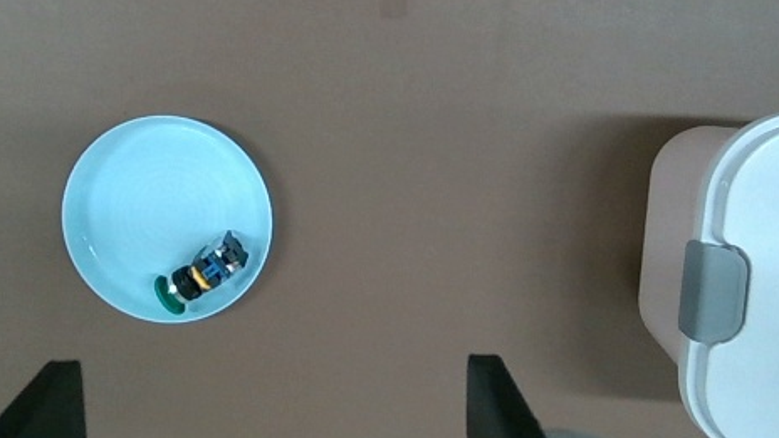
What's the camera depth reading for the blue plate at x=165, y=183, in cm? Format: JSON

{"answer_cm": 57.5}

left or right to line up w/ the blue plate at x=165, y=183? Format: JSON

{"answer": "left"}

